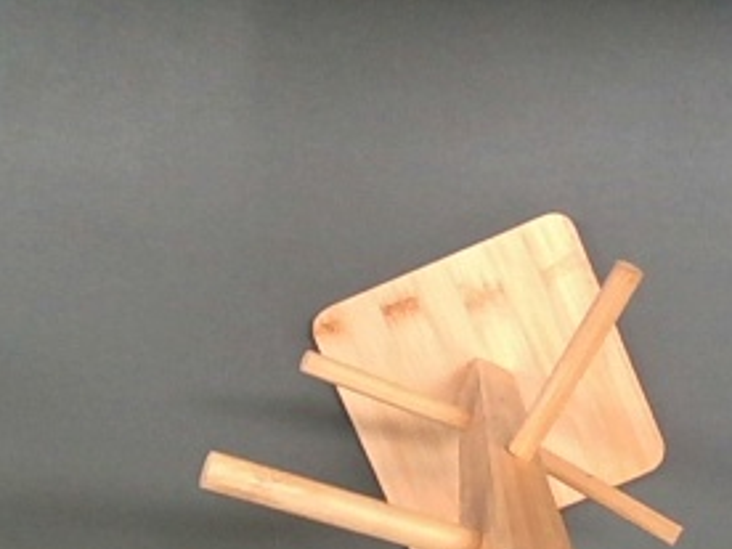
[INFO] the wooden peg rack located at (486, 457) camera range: 13.4 inches
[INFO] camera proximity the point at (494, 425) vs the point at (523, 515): The point at (523, 515)
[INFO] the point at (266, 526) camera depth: 24.4 inches
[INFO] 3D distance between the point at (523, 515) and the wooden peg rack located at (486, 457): 2.1 inches
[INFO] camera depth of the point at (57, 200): 24.5 inches
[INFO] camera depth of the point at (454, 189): 23.6 inches
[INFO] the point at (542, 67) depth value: 23.3 inches
